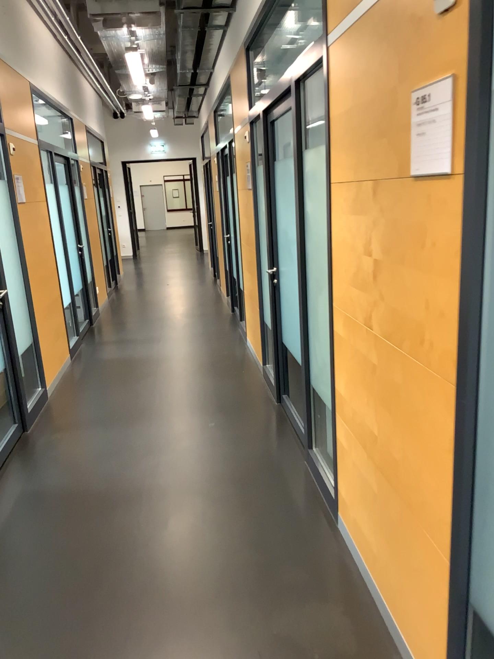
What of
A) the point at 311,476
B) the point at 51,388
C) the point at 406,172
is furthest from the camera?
the point at 51,388

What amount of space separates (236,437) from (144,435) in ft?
2.08

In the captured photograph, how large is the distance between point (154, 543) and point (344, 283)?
4.86 ft

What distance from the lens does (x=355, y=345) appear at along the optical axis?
2.05 meters

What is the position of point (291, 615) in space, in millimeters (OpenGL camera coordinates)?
(170, -1107, -2062)

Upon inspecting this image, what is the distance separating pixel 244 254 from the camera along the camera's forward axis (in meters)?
4.72

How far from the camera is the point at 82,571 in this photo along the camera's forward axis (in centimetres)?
236

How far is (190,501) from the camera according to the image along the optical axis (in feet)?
9.30

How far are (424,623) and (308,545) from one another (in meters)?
0.85

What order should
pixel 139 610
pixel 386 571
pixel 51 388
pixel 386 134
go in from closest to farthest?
pixel 386 134 < pixel 386 571 < pixel 139 610 < pixel 51 388

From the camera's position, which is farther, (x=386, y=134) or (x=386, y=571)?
(x=386, y=571)

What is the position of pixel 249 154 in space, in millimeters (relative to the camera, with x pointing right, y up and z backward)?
(29, 1316, -4281)

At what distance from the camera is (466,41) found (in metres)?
1.12

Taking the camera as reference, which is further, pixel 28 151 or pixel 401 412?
pixel 28 151

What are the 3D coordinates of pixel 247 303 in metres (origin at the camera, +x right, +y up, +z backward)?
(0.01, 0.17, -4.96)

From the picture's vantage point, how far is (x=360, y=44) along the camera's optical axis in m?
1.74

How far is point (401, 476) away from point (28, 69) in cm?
497

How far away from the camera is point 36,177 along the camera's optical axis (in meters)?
4.36

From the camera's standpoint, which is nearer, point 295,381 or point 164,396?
point 295,381

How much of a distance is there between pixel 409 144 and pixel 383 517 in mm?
1251

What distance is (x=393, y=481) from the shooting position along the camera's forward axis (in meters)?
1.78

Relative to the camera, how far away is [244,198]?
176 inches

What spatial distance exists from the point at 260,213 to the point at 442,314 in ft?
10.3
